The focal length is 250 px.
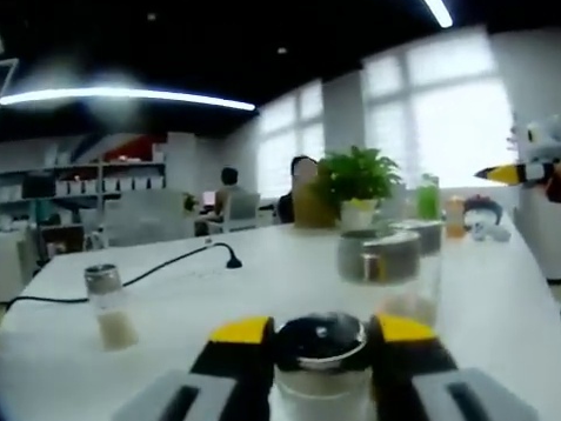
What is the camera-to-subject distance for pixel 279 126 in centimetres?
397.3

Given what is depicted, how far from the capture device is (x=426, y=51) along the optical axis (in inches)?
76.41

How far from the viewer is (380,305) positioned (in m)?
0.128

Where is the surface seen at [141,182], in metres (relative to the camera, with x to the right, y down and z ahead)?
(-2.762, -0.524, 4.280)

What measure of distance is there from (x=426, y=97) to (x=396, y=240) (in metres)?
2.698

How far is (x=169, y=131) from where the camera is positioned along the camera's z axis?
4735 mm

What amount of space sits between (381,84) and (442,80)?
2.505ft

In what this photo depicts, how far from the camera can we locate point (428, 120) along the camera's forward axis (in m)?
2.086

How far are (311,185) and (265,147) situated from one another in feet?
11.022

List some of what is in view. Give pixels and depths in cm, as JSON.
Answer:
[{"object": "seasoning bottle", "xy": [320, 383], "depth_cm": 8.1}, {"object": "white table", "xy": [165, 325], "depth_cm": 26.9}]

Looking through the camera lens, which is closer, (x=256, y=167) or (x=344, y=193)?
(x=344, y=193)

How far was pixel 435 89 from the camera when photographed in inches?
77.22

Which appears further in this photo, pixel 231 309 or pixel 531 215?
pixel 531 215

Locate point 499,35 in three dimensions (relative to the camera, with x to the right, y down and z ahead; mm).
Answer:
(2085, -1828, 1230)

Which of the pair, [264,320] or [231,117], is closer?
[264,320]

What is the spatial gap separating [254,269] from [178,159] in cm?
496.0

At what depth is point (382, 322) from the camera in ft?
0.314

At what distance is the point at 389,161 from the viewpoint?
957mm
